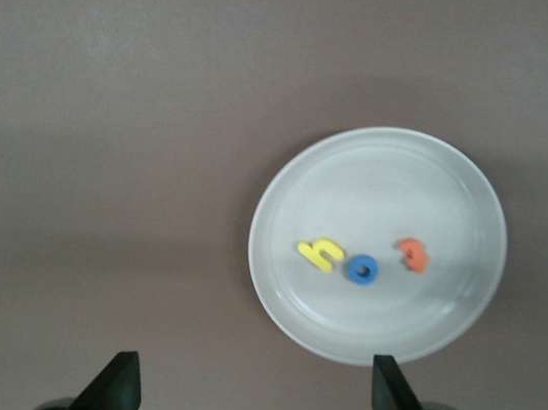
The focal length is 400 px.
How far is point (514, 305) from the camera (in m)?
0.342
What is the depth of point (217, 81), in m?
0.304
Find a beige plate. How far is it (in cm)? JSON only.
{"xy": [378, 156], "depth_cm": 30.3}
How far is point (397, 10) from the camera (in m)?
0.283
